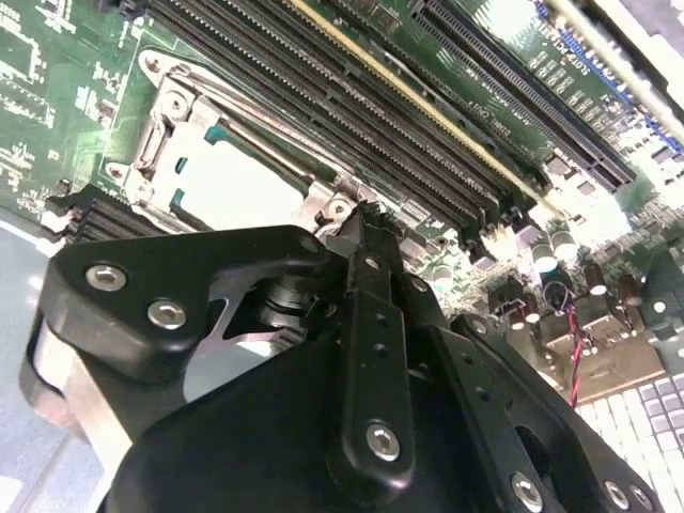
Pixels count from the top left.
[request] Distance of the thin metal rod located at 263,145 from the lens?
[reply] 0.152 meters or so.
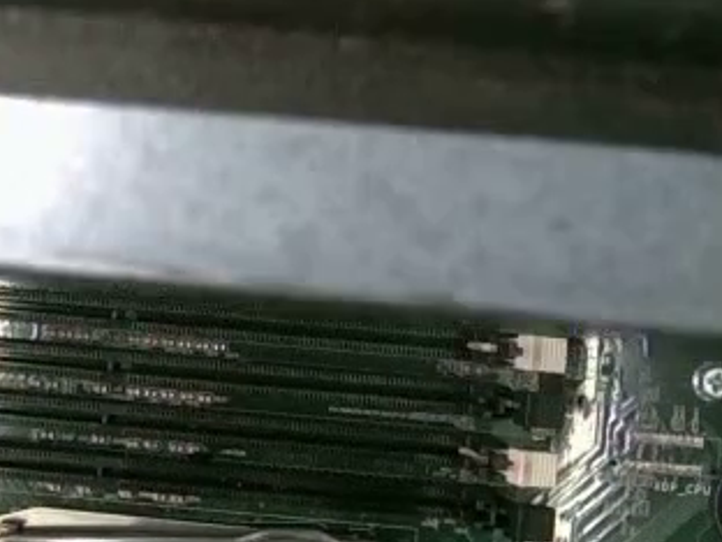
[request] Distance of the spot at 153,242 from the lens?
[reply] 0.034 meters or so.
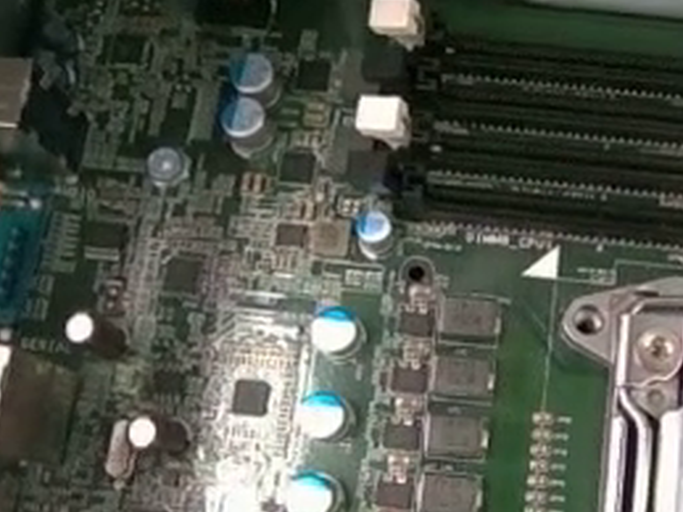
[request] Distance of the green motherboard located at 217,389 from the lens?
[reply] 0.194 meters or so.
